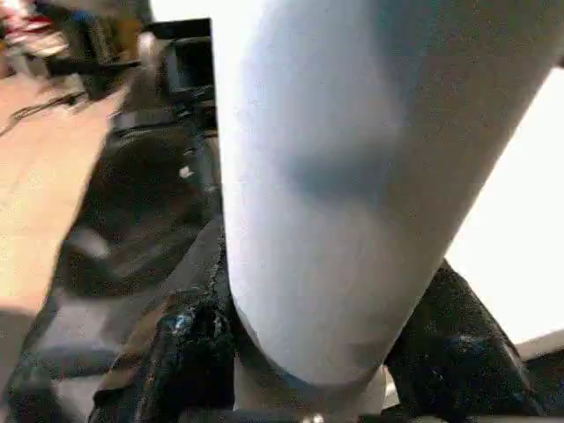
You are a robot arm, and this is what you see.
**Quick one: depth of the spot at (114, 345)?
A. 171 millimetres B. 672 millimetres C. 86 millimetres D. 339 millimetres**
A. 171 millimetres

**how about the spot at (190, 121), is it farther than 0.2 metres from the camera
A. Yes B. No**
A. Yes

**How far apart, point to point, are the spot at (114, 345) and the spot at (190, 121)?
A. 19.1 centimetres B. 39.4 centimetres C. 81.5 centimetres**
A. 19.1 centimetres

